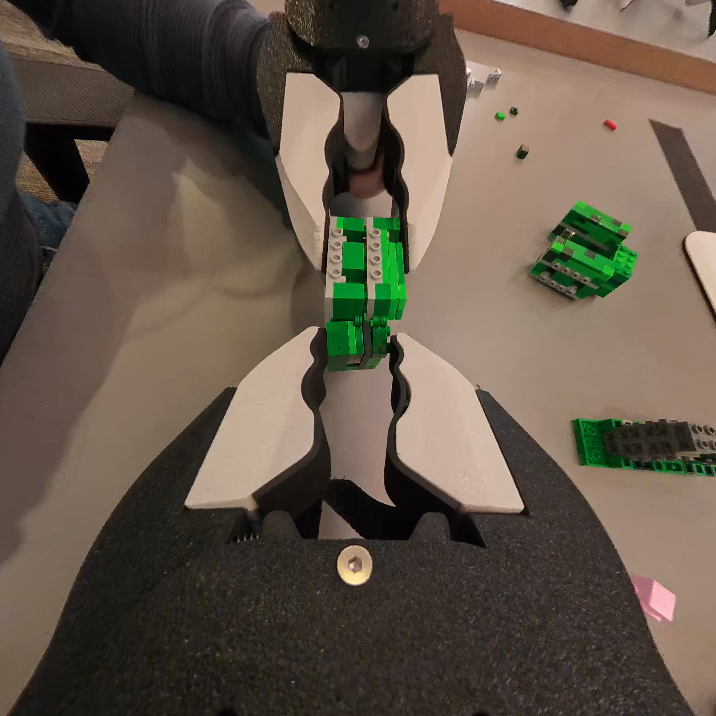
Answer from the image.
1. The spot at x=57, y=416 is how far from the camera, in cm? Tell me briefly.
The spot at x=57, y=416 is at a depth of 16.8 cm.
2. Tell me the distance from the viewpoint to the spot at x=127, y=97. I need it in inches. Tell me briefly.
The spot at x=127, y=97 has a depth from the camera of 12.6 in.
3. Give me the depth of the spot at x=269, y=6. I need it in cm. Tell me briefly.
The camera is separated from the spot at x=269, y=6 by 34.0 cm.
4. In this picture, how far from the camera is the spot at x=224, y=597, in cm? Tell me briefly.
The camera is separated from the spot at x=224, y=597 by 4.5 cm.
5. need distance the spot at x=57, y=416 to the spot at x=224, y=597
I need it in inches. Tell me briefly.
The 3D distance between the spot at x=57, y=416 and the spot at x=224, y=597 comes to 7.5 in.
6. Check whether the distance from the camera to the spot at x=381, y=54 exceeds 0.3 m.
No.
